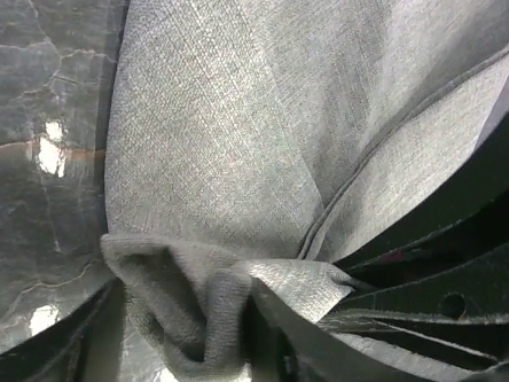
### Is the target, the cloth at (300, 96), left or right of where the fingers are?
Right

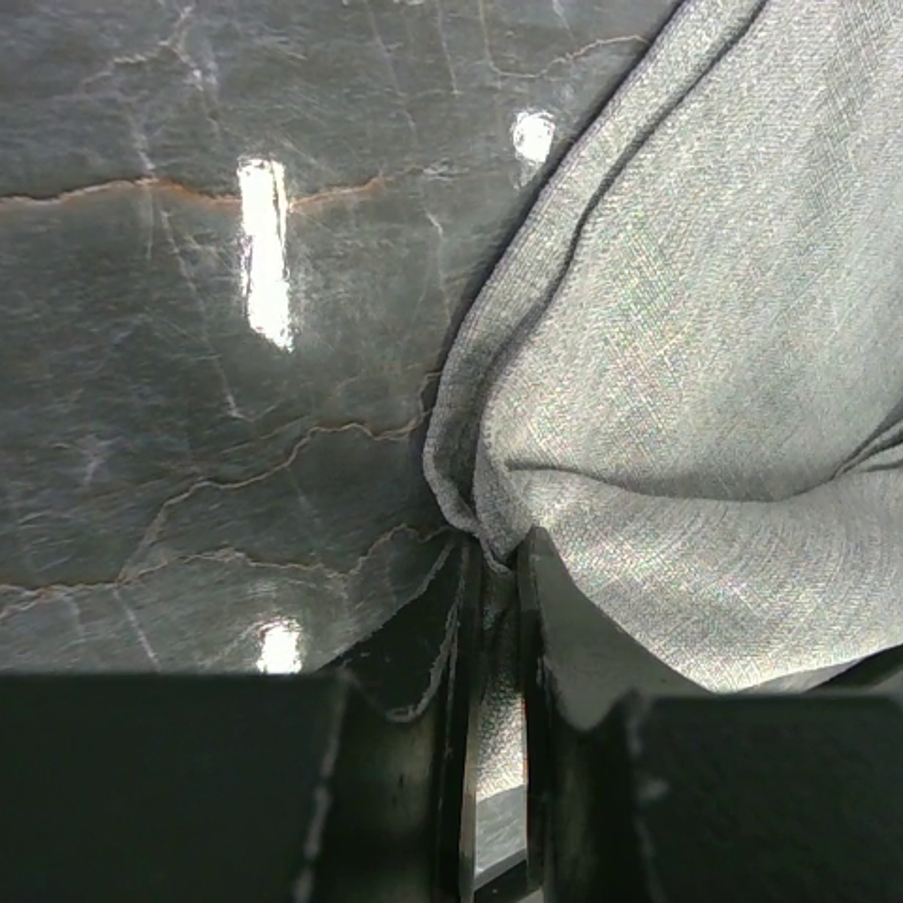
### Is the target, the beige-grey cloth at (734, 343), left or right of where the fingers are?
Right

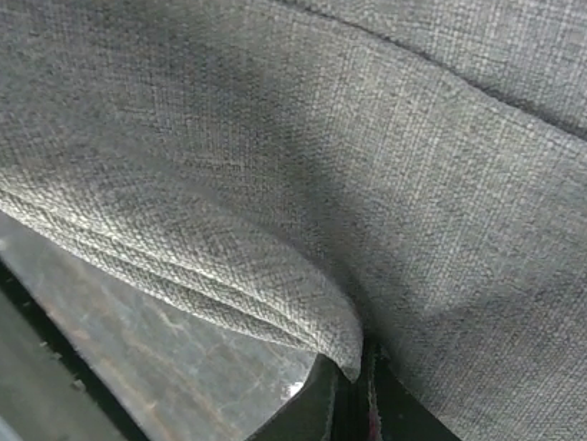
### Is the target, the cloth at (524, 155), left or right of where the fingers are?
Right

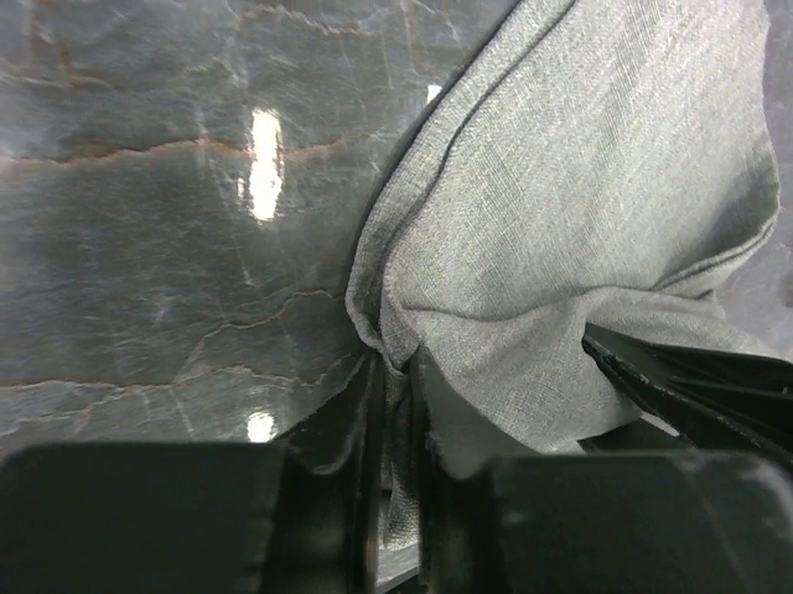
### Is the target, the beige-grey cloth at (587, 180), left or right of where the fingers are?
Right

